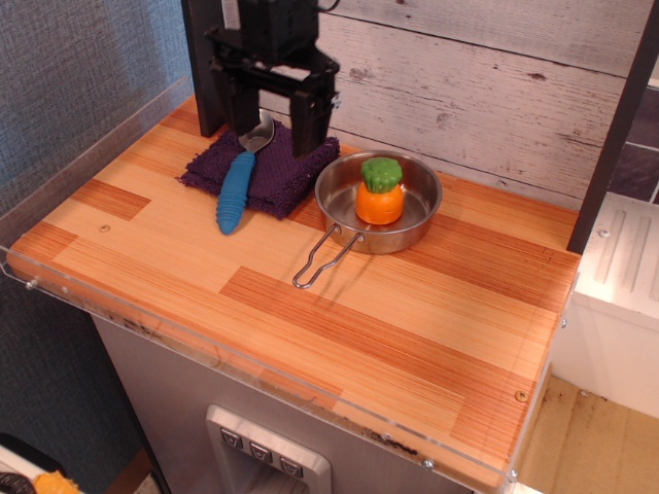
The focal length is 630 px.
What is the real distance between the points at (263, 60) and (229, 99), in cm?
4.8
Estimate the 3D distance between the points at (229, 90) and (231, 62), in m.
0.018
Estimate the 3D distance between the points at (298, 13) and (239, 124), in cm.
9.0
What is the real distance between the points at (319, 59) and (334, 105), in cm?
2.9
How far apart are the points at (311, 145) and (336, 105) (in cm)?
4.0
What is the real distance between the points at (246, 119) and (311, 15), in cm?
8.7
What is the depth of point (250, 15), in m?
0.367
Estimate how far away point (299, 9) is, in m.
0.377
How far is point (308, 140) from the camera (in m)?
0.398
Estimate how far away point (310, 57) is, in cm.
37.9
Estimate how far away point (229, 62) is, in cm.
40.8
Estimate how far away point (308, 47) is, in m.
0.389
